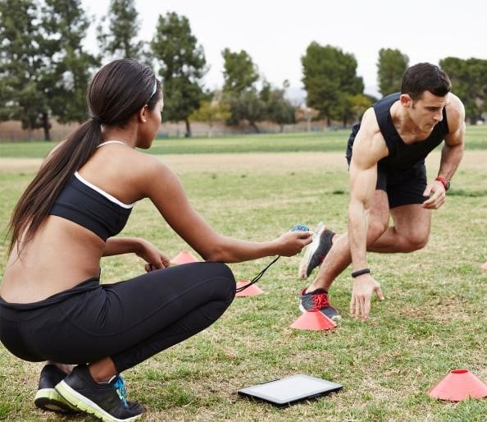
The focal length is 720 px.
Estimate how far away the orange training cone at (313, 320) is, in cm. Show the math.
Endpoints: (290, 325), (336, 325)
Real size ≈ 31.5 cm
Size in pixels = 336 − 290 = 46 px
Depth = focal length × real size / size in pixels = 720 × 31.5 / 46 = 493.0 cm
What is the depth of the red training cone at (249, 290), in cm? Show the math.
Endpoints: (235, 294), (263, 292)
Real size ≈ 23.0 cm
Size in pixels = √((263 − 235)² + (294 − 292)²) = 28 px
Depth = focal length × real size / size in pixels = 720 × 23.0 / 28 = 591.4 cm
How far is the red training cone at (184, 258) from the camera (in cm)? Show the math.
Endpoints: (170, 262), (197, 258)
Real size ≈ 27.0 cm
Size in pixels = √((197 − 170)² + (262 − 258)²) = 27 px
Depth = focal length × real size / size in pixels = 720 × 27.0 / 27 = 720.0 cm
